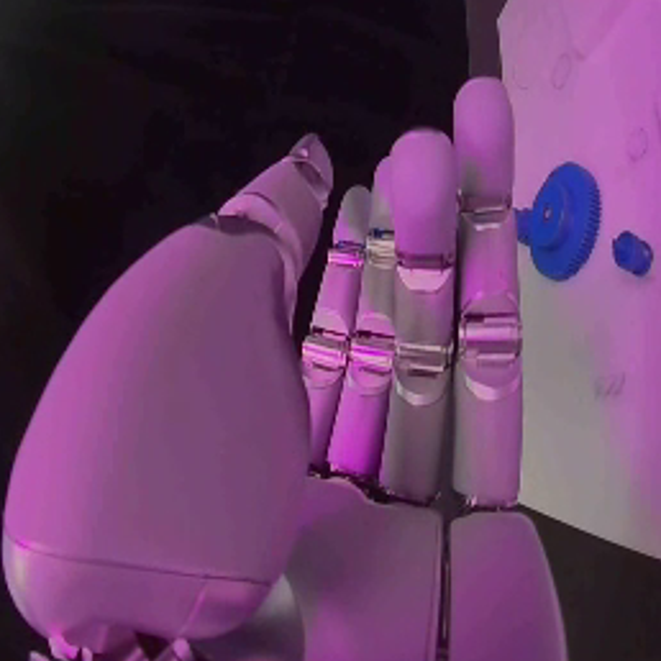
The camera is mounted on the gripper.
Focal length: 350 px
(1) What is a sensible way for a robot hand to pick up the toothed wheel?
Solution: Pinch it gently by its opposite edges so the teeth aren't damaged.
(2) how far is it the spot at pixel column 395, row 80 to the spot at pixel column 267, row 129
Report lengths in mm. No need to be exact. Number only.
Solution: 310
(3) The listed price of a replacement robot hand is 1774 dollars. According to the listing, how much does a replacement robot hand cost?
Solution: 1774 dollars
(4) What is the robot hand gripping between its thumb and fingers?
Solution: Nothing
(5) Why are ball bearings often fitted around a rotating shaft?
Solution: They reduce friction so the shaft can turn smoothly.
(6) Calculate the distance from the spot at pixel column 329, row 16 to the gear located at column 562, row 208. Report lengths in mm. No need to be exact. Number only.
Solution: 773
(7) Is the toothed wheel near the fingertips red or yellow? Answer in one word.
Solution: Blue
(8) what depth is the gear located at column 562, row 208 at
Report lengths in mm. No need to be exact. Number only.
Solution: 180
